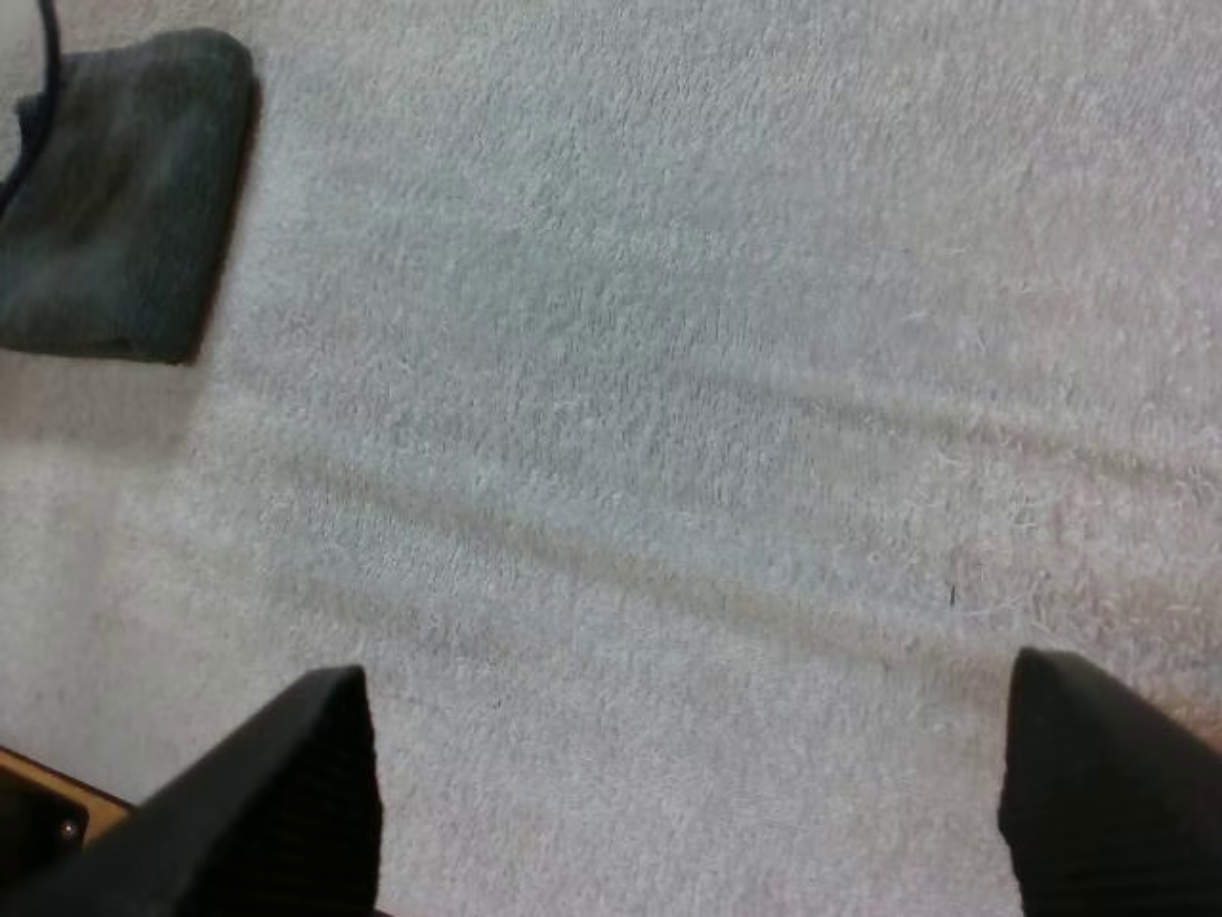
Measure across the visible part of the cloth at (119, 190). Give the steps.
Actual span ≈ 14.4 cm
Opposite edges: (91, 356), (146, 42)
Span in the image = √((146 − 91)² + (356 − 42)²) = 319 px
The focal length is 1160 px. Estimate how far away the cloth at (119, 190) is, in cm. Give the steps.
Distance from the camera = focal length × actual span / span in the image = 1160 × 14.4 / 319 = 52.4 cm
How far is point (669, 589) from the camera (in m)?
0.390
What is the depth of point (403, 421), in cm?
45.7
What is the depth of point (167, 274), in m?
0.517
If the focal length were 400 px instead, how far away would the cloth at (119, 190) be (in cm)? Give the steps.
Distance from the camera = focal length × actual span / span in the image = 400 × 14.4 / 319 = 18.1 cm
